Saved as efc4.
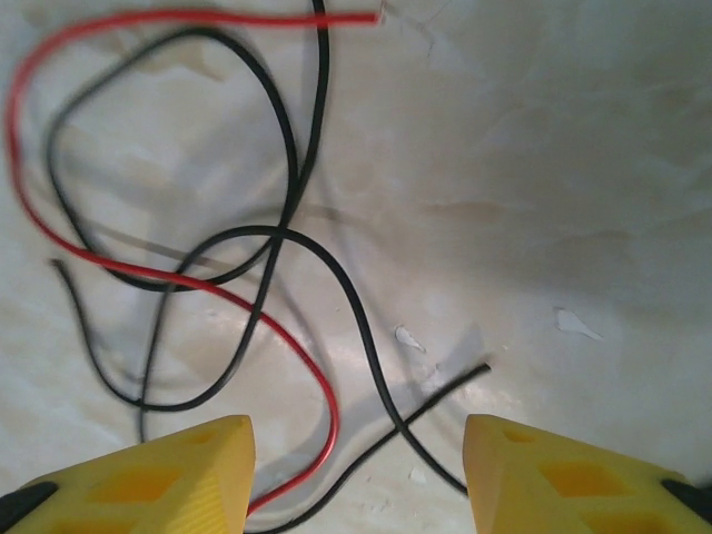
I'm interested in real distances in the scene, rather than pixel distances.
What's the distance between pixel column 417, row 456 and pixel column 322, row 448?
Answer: Roughly 3.7 cm
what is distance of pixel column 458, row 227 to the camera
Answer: Roughly 13.6 cm
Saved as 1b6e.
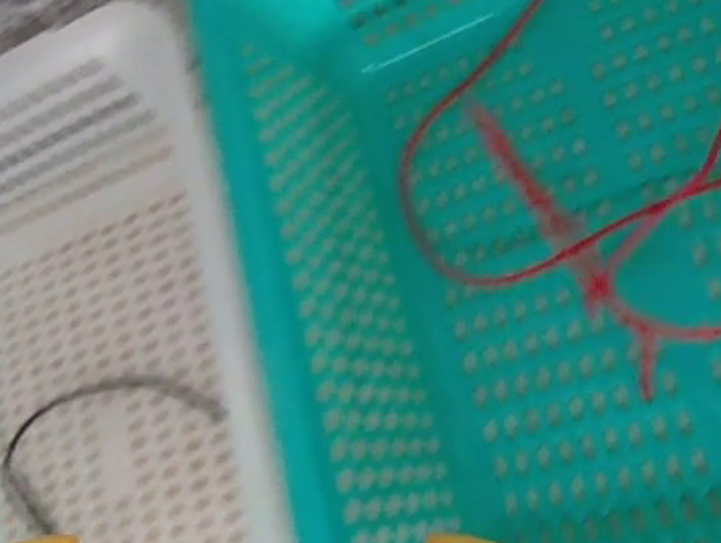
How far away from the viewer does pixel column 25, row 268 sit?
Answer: Roughly 46.2 cm
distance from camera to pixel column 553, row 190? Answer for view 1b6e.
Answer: Roughly 36.3 cm
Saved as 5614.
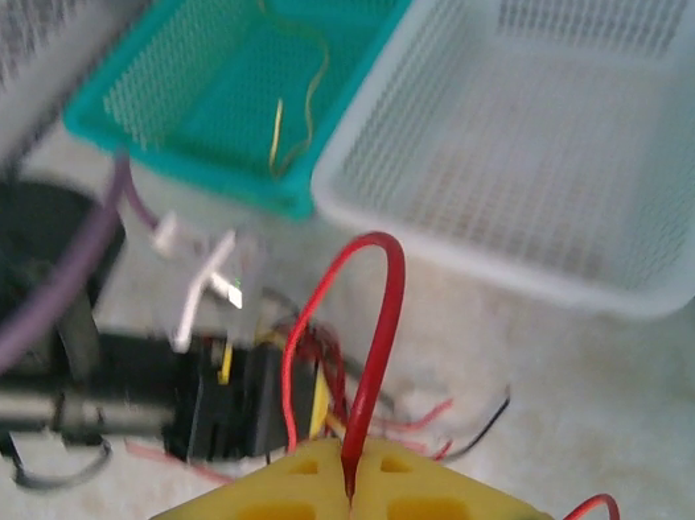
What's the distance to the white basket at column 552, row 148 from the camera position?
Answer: Roughly 48.3 cm
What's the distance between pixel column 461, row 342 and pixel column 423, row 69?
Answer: Roughly 25.3 cm
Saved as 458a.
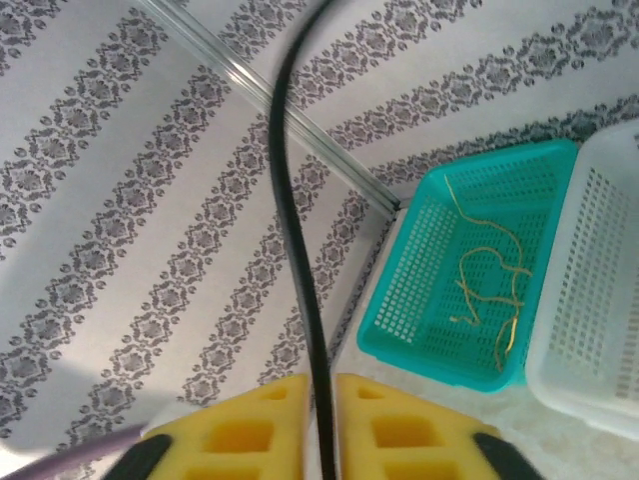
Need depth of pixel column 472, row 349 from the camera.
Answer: Roughly 57.4 cm
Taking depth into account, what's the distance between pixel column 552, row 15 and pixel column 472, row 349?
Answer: Roughly 43.5 cm
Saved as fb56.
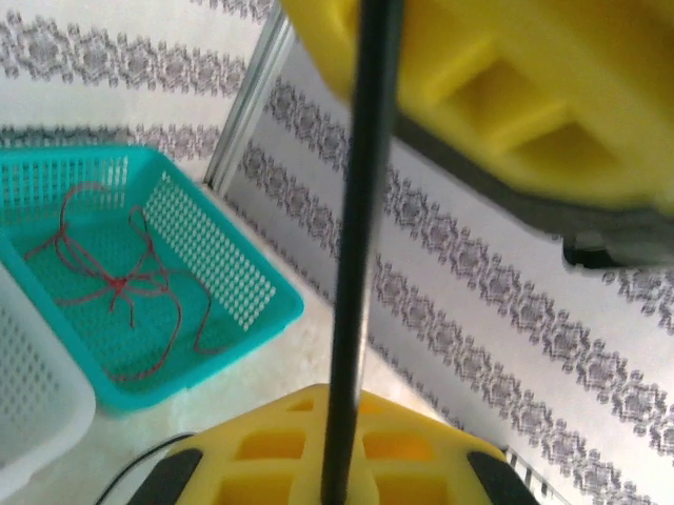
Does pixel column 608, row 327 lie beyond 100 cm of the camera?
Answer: No
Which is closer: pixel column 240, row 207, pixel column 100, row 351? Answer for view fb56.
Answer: Pixel column 100, row 351
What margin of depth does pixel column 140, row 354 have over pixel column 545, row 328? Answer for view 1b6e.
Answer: Roughly 6.7 cm
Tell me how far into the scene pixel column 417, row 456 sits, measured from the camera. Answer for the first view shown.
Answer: Roughly 15.9 cm
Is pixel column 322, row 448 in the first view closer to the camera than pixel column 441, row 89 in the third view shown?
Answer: Yes
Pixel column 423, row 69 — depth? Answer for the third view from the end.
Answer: Roughly 48.4 cm
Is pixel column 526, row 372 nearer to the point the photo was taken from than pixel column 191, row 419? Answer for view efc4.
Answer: Yes
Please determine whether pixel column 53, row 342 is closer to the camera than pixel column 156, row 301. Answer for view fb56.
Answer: Yes
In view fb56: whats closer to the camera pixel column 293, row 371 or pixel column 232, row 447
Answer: Pixel column 232, row 447
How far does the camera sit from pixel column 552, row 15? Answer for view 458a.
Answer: Roughly 43.8 cm
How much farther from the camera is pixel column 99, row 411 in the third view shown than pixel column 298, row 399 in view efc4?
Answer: 7.5 cm
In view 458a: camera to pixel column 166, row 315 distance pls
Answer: Roughly 68.2 cm
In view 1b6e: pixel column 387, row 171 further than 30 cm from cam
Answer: Yes
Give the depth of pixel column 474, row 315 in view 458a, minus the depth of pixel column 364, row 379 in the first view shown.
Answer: 44.3 cm
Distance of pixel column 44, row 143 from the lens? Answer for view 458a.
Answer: Roughly 58.3 cm
